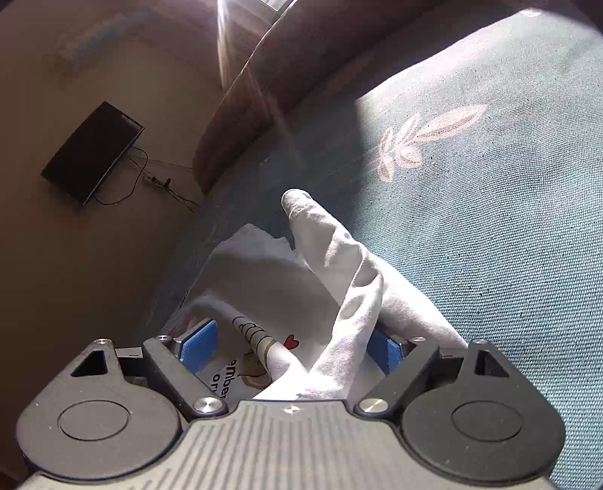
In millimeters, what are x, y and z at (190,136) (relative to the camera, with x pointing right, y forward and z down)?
(-813, 2036, -1004)

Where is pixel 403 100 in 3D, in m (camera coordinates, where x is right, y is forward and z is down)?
(0.116, 0.244, -0.166)

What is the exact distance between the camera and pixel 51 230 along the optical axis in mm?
1366

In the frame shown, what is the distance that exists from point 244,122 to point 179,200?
121.6cm

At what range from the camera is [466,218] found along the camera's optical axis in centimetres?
12.8

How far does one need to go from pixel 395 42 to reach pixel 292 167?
0.31 m

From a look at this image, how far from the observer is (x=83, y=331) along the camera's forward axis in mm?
1431

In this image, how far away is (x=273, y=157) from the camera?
0.56 meters

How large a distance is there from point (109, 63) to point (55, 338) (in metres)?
2.20

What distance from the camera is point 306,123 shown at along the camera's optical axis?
505 millimetres

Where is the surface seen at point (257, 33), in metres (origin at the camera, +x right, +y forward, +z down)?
(-0.281, 1.797, -1.906)

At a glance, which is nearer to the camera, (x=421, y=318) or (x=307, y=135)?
(x=421, y=318)

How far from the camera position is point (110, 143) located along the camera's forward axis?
158.2 centimetres

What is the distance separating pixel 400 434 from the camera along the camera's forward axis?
0.05m

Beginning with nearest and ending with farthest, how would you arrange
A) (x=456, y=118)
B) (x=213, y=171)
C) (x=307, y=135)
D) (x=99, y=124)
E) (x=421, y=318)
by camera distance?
1. (x=421, y=318)
2. (x=456, y=118)
3. (x=307, y=135)
4. (x=213, y=171)
5. (x=99, y=124)

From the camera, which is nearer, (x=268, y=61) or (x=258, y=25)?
(x=268, y=61)

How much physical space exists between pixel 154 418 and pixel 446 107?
0.847 ft

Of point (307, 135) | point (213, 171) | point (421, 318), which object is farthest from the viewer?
point (213, 171)

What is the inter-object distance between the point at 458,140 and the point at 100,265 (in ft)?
6.47

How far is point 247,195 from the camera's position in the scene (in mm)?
562

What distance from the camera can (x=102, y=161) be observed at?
5.069ft

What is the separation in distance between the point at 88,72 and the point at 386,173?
2615 millimetres

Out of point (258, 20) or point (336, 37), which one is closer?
point (336, 37)
